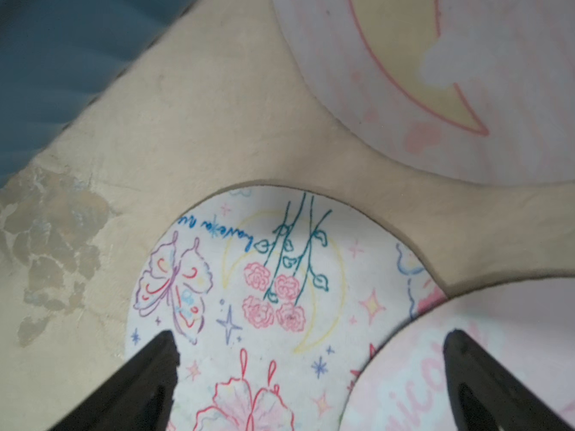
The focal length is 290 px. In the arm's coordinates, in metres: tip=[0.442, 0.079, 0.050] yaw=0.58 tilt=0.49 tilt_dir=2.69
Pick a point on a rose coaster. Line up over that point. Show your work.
Rose coaster: at (280, 284)
Going straight down, the gripper lands at: (331, 308)
Offset right in the image: about -0.023 m
Offset up in the image: about 0.008 m
Image right, in the arm's axes = (cos(yaw), sin(yaw)) = (cos(0.58), sin(0.58)) = (0.836, 0.548)
Image up, in the arm's axes = (-sin(yaw), cos(yaw)) = (-0.548, 0.836)
Move = offset right * image right + offset up * image up = -0.023 * (0.836, 0.548) + 0.008 * (-0.548, 0.836) = (-0.024, -0.006) m
Target = tip + move = (0.442, 0.079) + (-0.024, -0.006) = (0.418, 0.073) m
Distance to move = sqrt((-0.024)^2 + (-0.006)^2) = 0.025 m
Already lined up (within 0.02 m)? 0.025 >= 0.02, so no
